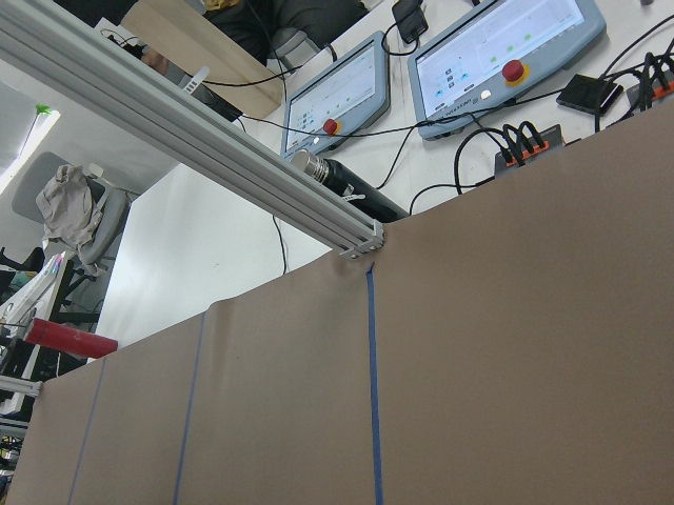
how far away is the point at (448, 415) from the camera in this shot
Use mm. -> Around 496mm.
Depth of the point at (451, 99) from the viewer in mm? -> Around 783mm.
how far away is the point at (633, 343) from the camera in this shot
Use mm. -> Around 406mm.
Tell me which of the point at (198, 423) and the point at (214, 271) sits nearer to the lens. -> The point at (198, 423).
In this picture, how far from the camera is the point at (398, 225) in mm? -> Around 642mm.
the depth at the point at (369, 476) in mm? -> Around 531mm.
